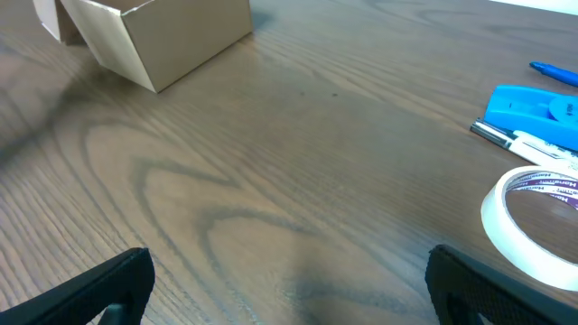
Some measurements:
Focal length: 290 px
**Is the gap between the fingertips and the box located at 151,39 smaller than 20 centimeters? Write 1 for yes and 0 for no.**
0

**Up or down, going by the wrist camera, to point the end effector at the blue pen?**
up

**What's the distance from the claw tips to the tape roll? Round it.**
25 centimeters

**Measured only along the gripper's pointing direction, how far away from the fingertips is the blue pen? Round it.**
29 centimeters

